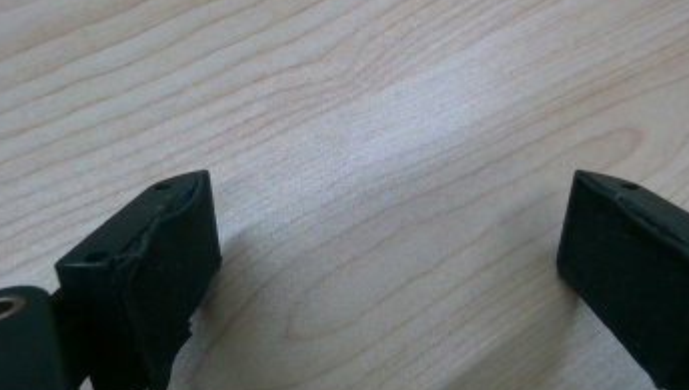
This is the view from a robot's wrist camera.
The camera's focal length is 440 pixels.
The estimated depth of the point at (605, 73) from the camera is 5 inches.
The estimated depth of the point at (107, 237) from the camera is 3 inches.
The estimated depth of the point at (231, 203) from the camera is 4 inches.
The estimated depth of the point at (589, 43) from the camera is 5 inches.
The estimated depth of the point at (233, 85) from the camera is 5 inches.
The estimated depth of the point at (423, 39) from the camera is 5 inches.
